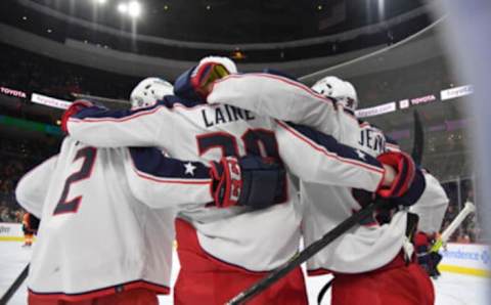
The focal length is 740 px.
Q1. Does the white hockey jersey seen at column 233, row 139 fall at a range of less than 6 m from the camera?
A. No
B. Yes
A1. B

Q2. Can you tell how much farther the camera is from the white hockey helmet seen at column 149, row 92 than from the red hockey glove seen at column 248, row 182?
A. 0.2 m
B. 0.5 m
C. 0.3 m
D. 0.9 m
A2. D

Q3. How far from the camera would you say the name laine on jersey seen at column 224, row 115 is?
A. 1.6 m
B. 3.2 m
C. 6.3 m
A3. B

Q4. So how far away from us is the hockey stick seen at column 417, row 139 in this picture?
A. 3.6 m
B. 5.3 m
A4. A

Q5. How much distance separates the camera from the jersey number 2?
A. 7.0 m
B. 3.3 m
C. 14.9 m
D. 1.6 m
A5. B

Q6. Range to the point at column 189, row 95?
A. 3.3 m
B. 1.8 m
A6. A

